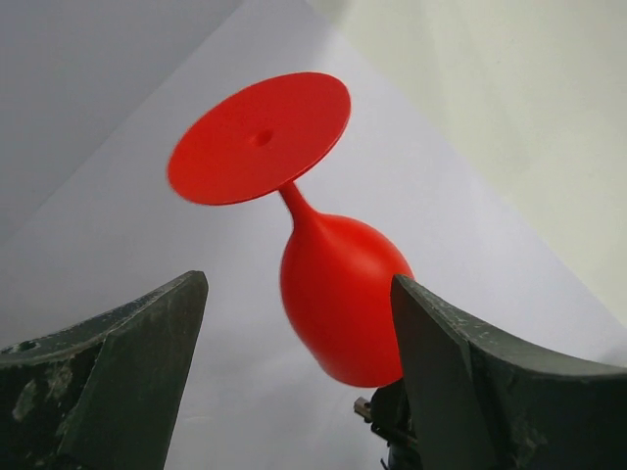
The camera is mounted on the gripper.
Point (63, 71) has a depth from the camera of 533 mm.
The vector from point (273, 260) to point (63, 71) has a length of 416 mm.
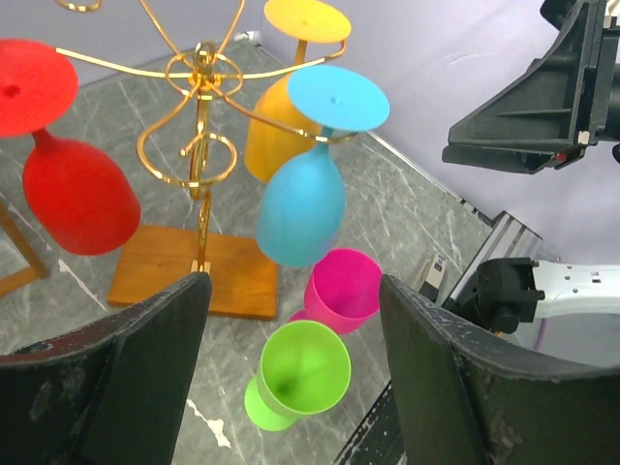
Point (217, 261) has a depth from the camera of 533 mm.
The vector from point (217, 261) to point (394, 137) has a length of 510 mm.
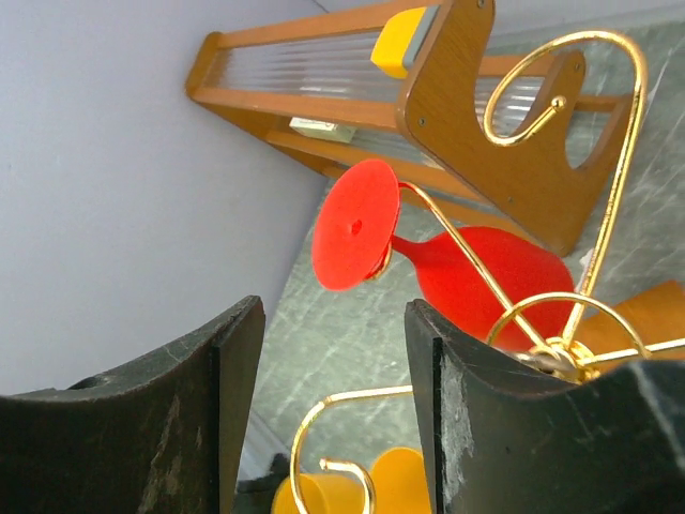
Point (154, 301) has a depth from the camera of 695 mm.
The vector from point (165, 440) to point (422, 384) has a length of 70 mm.
